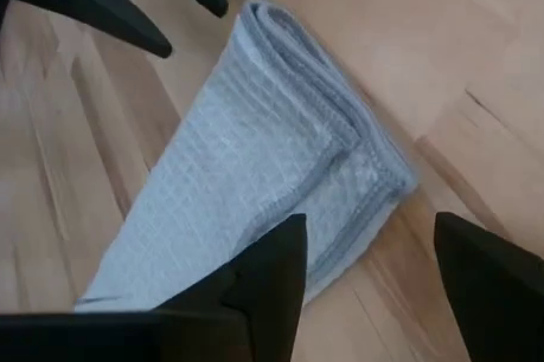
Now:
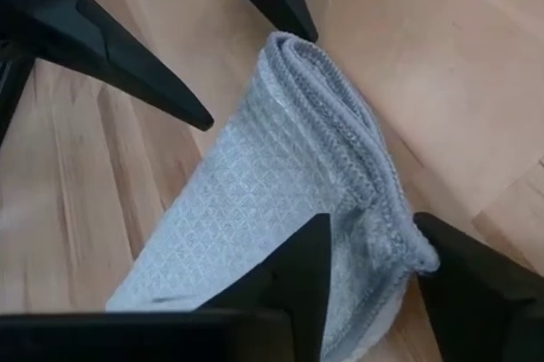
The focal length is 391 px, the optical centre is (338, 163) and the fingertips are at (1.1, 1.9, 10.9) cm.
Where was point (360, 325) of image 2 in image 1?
[342, 246]
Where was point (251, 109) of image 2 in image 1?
[230, 71]
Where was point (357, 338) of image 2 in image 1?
[337, 259]
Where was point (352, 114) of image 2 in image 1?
[329, 72]
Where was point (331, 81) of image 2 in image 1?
[302, 43]
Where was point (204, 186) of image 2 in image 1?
[187, 143]
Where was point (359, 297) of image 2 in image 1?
[345, 220]
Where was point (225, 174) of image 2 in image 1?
[207, 132]
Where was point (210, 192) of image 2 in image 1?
[193, 148]
